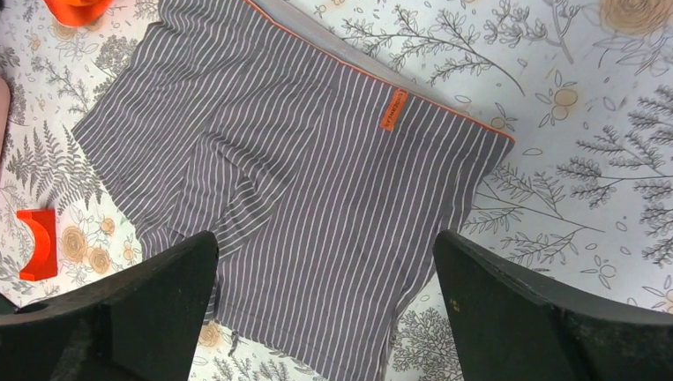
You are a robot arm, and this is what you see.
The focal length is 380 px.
Point <198, 254> lies at roughly 0.127 m from the camera.
Looking through the camera, point <405, 88> is about 0.279 m away.
Point <580, 241> lies at roughly 0.248 m from the camera.
Measured from the camera, point <280, 293> is 0.323 m away.
Measured point to point, point <280, 293> and point <348, 356> are 0.076 m apart.
Point <321, 349> sits 0.311 m from the camera.
Point <400, 193> is at a depth of 0.285 m.
Point <348, 356> appears at a camera distance of 0.304 m.
